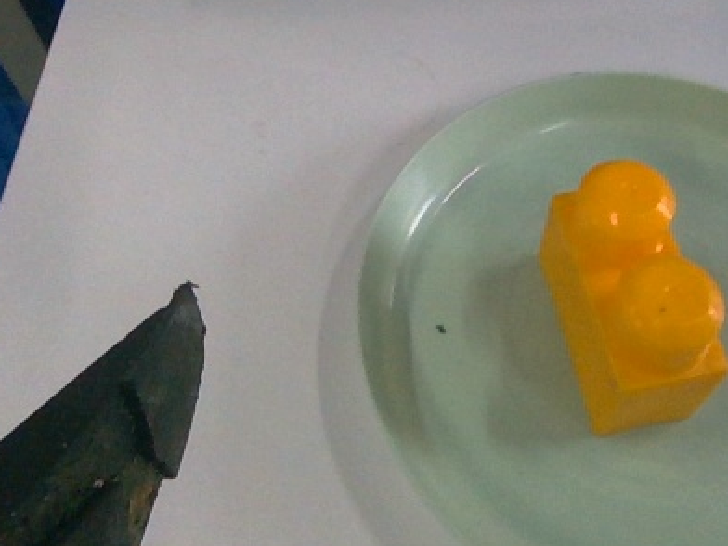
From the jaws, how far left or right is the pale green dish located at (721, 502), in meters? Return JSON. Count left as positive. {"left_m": -0.070}
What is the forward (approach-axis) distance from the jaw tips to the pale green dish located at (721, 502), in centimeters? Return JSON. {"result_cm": 5.5}
